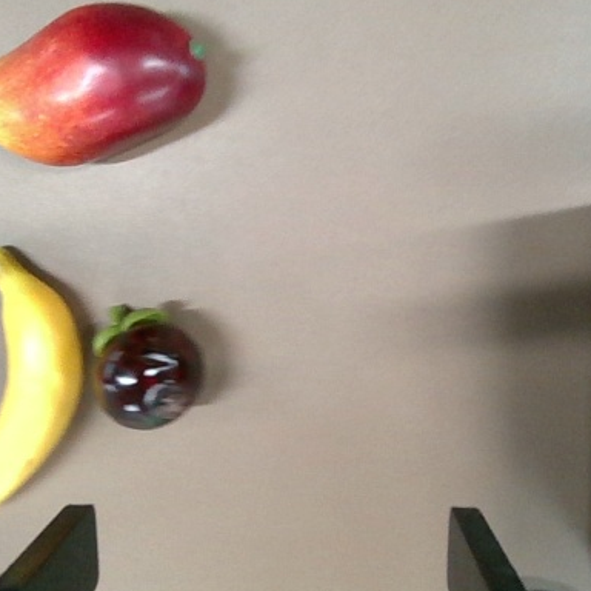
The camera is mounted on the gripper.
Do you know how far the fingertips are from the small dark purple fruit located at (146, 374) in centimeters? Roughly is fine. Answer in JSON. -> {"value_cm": 17}
